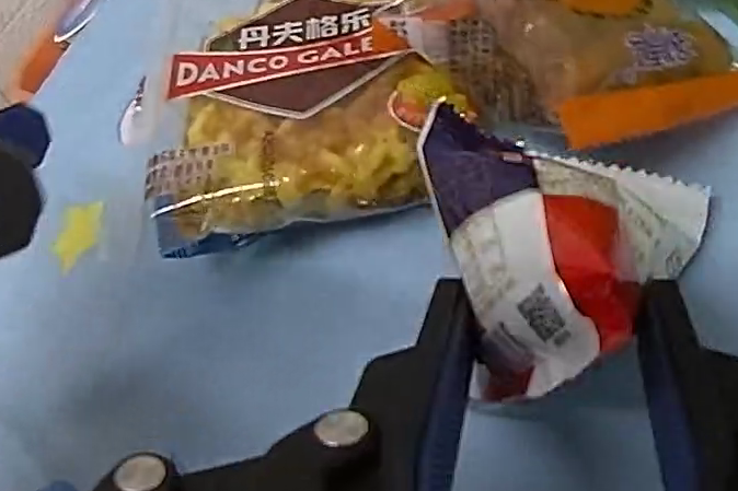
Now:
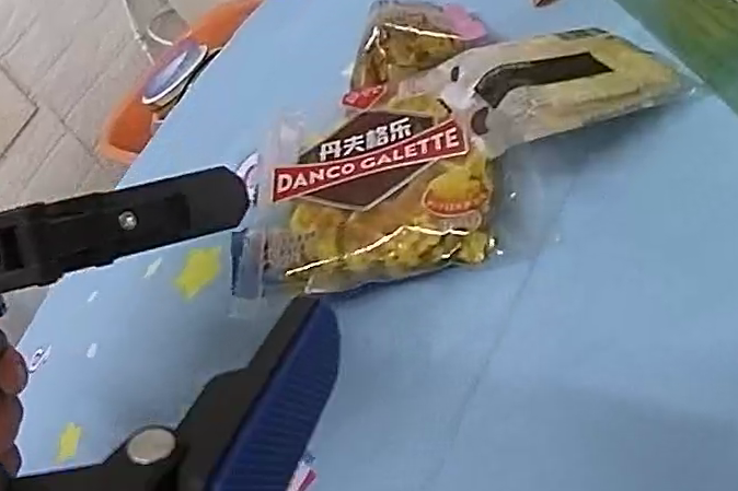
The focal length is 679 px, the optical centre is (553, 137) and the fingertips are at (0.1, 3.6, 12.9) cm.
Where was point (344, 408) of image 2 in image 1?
[260, 380]
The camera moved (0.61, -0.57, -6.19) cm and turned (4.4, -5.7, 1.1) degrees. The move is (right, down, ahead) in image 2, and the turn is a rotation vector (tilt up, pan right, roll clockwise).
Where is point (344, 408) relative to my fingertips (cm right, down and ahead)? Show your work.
In image 1: (260, 380)
Lens distortion: too large to triangulate
Estimated depth ≈ 21.3 cm
Right of the camera ≈ -7.2 cm
Down from the camera ≈ 9.4 cm
From the fingertips = (right, down, depth) − fingertips = (-7.2, 9.4, 21.3) − (0.1, 3.6, 12.9) = (-7.3, 5.8, 8.4) cm
Between the fingers? no
